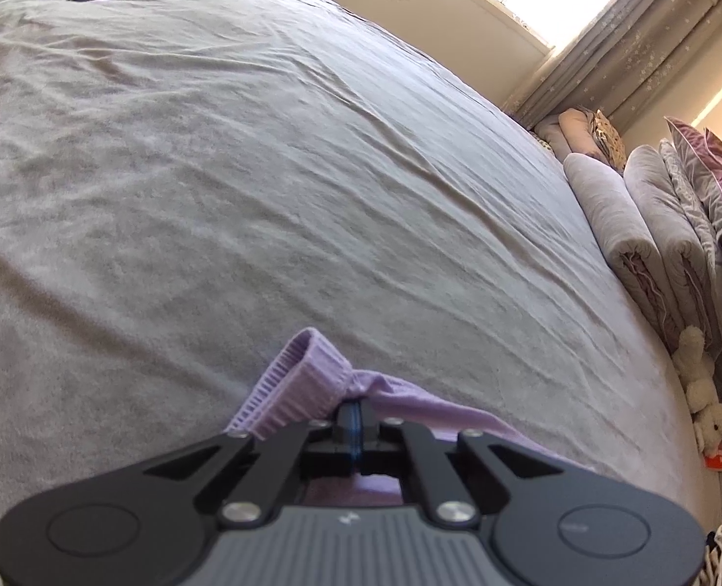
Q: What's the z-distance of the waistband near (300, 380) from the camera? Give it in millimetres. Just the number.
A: 121
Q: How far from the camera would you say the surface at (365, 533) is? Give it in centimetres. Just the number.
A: 5.7
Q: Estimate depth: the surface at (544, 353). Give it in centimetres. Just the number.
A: 29.0
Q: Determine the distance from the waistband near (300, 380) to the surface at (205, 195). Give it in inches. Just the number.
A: 4.9
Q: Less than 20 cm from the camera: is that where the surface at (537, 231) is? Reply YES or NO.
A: NO
